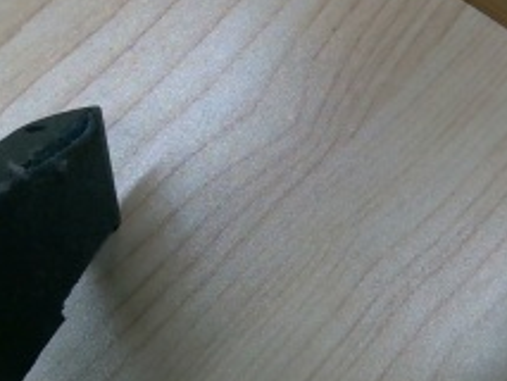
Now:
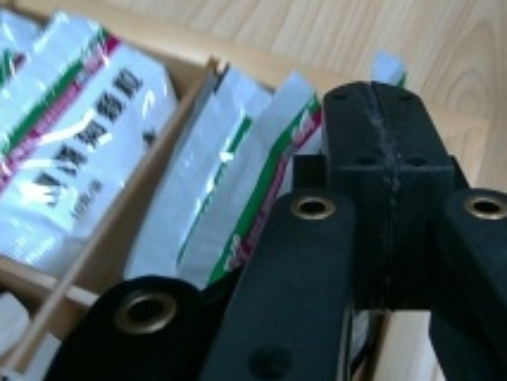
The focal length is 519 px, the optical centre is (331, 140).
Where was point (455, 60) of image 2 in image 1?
out of view
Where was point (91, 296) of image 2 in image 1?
out of view
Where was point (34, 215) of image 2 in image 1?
out of view
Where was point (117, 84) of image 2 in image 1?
out of view
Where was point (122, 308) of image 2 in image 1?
on the gripper
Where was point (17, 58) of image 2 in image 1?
out of view
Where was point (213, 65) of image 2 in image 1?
out of view
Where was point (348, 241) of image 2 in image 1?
on the gripper
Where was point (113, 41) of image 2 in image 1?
out of view
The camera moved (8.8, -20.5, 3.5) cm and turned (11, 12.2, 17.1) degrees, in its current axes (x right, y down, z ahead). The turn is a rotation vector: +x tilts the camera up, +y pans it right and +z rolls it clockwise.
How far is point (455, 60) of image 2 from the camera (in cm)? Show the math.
Same point in image 1: out of view, so can't triangulate
Depth ~ 25.8 cm
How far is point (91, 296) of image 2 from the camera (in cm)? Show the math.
Same point in image 1: out of view, so can't triangulate
Depth ~ 11.1 cm
